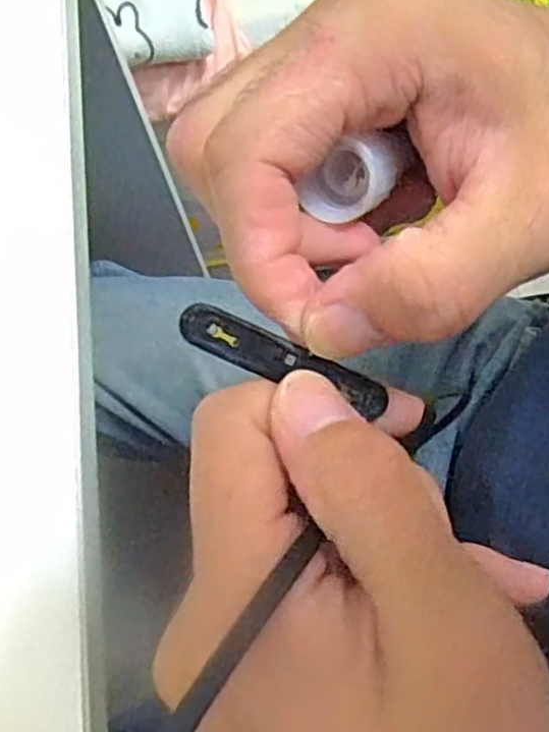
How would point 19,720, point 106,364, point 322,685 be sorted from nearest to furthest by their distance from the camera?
point 322,685 < point 19,720 < point 106,364

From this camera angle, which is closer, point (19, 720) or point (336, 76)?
point (336, 76)

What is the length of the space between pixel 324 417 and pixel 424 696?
0.05 m

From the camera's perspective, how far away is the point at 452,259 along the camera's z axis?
0.14 metres

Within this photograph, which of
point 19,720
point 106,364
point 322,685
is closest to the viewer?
point 322,685

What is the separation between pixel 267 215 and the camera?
0.15 metres

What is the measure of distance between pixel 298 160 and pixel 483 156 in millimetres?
40

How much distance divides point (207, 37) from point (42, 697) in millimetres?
538

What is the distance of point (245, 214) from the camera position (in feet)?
0.50

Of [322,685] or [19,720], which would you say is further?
[19,720]

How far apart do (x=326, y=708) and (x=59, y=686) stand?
0.335 ft

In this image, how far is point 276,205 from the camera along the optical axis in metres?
0.15

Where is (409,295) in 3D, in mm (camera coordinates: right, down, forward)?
(27, -15, 143)

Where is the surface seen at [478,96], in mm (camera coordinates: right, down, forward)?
(44, -59, 150)

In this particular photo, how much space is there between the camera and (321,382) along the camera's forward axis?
16.3cm

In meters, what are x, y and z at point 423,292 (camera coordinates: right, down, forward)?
(0.030, -0.015, 0.142)

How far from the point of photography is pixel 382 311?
15.0 centimetres

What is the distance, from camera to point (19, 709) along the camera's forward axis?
209 mm

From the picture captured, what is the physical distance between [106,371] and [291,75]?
15.44 inches

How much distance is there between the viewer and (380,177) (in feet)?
0.54

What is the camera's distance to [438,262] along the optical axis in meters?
0.14

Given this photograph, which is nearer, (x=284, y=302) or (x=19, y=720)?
(x=284, y=302)
